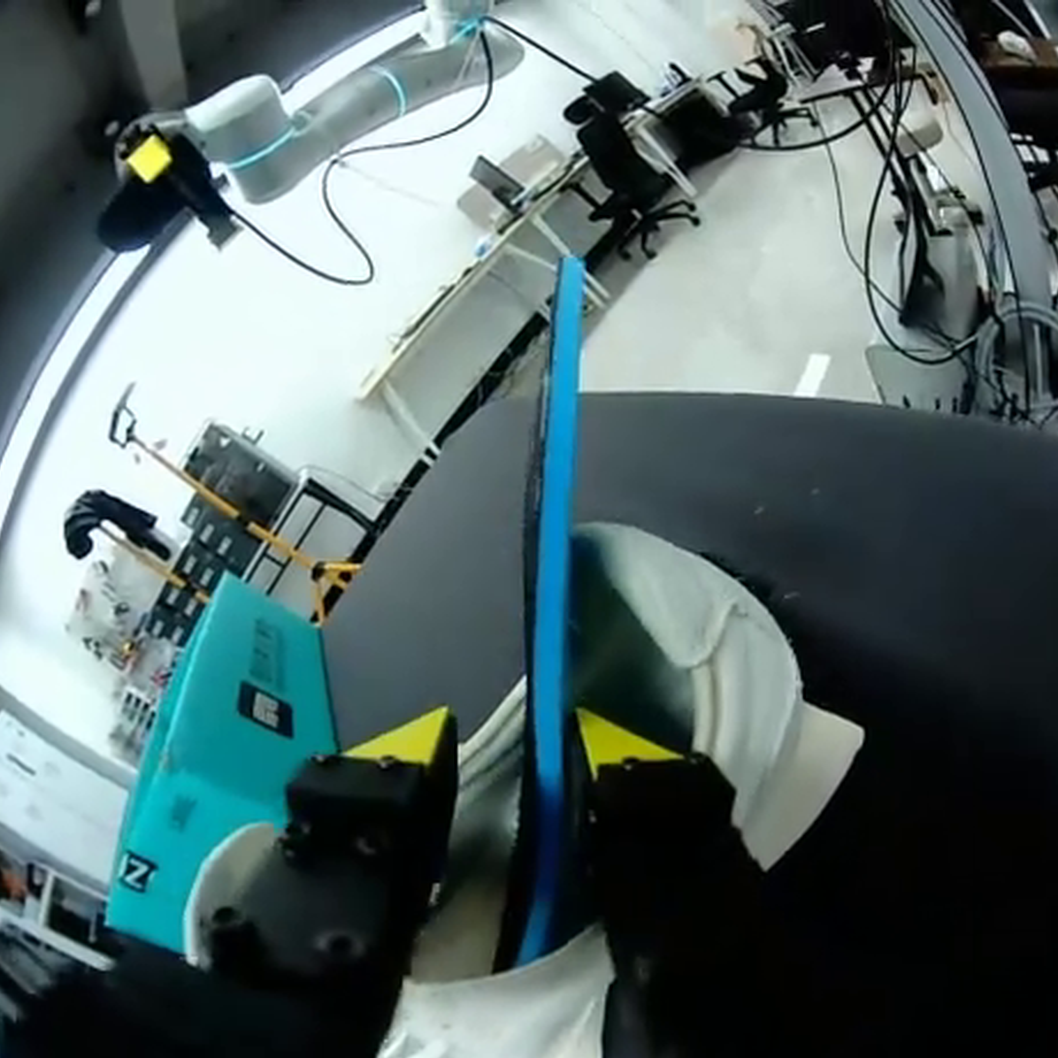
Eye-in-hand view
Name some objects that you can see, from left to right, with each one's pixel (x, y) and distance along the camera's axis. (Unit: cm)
teal cardboard box: [244, 704]; 36.2 cm
laptop: [486, 173]; 228.4 cm
black office chair: [635, 203]; 250.2 cm

